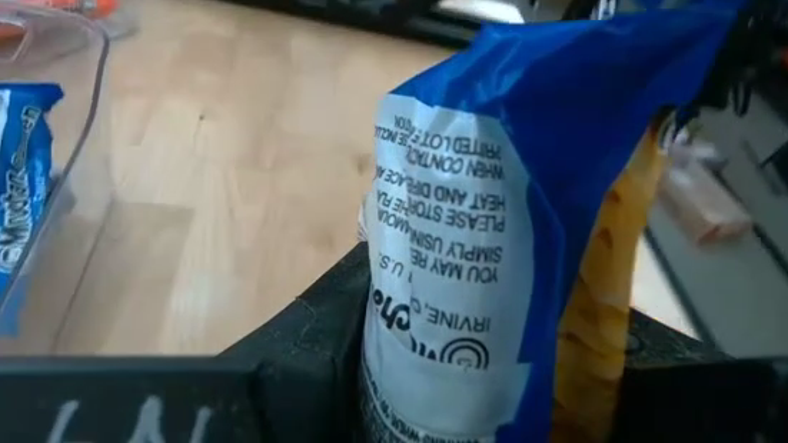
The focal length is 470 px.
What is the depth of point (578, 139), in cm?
6.2
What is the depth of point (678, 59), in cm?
6.1
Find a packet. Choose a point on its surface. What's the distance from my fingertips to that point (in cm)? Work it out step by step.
Where the fingertips would meet: at (441, 271), depth ≈ 11.0 cm
Packet: at (511, 129), depth ≈ 6.1 cm
Forward = object depth − fingertip depth = 6.1 − 11.0 = -4.9 cm
Right of the fingertips ≈ 0.5 cm
Down from the fingertips ≈ -2.7 cm
Total distance = √(forward² + right² + down²) = √((-4.9)² + 0.5² + (-2.7)²) = 5.6 cm
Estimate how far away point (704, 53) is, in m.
0.061
